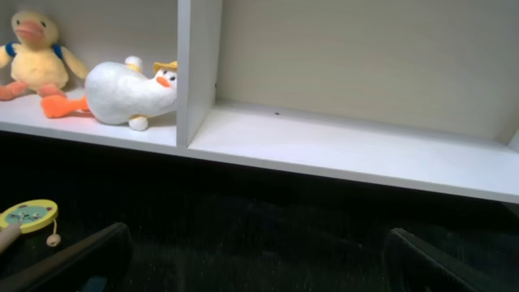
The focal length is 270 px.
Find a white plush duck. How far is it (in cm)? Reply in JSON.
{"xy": [130, 93], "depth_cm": 31.1}
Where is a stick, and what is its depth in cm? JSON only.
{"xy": [26, 219], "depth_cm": 28.4}
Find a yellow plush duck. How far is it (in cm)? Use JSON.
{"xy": [32, 52], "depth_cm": 36.5}
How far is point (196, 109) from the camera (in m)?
0.33
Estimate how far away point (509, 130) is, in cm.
49.1
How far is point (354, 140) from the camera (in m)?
0.40
